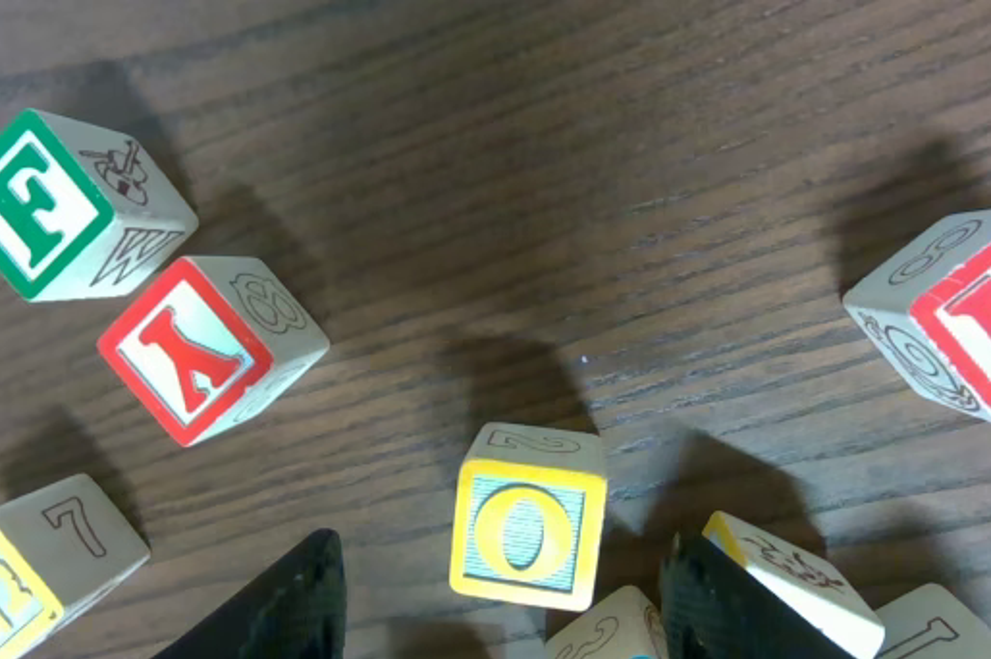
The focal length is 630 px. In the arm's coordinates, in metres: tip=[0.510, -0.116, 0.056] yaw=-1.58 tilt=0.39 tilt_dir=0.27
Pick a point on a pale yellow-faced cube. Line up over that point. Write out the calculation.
Pale yellow-faced cube: at (795, 575)
Going straight down, the gripper lands at: (509, 506)
Offset right in the picture: about 0.057 m
Offset up in the picture: about -0.014 m
Picture right, in the arm's axes = (cos(yaw), sin(yaw)) = (cos(-1.58), sin(-1.58)) = (-0.009, -1.000)
Picture up, in the arm's axes = (-sin(yaw), cos(yaw)) = (1.000, -0.009)
Move = offset right * picture right + offset up * picture up = 0.057 * (-0.009, -1.000) + (-0.014) * (1.000, -0.009) = (-0.015, -0.057) m
New position = tip + move = (0.510, -0.116) + (-0.015, -0.057) = (0.495, -0.173) m
Length of the move = sqrt((-0.015)^2 + (-0.057)^2) = 0.059 m
Already lined up (within 0.02 m)? 0.059 >= 0.02, so no
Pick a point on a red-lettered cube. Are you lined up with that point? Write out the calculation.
Red-lettered cube: at (216, 340)
Going straight down, the gripper lands at: (509, 506)
Offset right in the picture: about -0.060 m
Offset up in the picture: about 0.031 m
Picture right, in the arm's axes = (cos(yaw), sin(yaw)) = (cos(-1.58), sin(-1.58)) = (-0.009, -1.000)
Picture up, in the arm's axes = (-sin(yaw), cos(yaw)) = (1.000, -0.009)
Move = offset right * picture right + offset up * picture up = -0.060 * (-0.009, -1.000) + 0.031 * (1.000, -0.009) = (0.032, 0.060) m
New position = tip + move = (0.510, -0.116) + (0.032, 0.060) = (0.542, -0.056) m
Length of the move = sqrt(0.032^2 + 0.060^2) = 0.068 m
Lined up (within 0.02 m)? 0.068 >= 0.02, so no
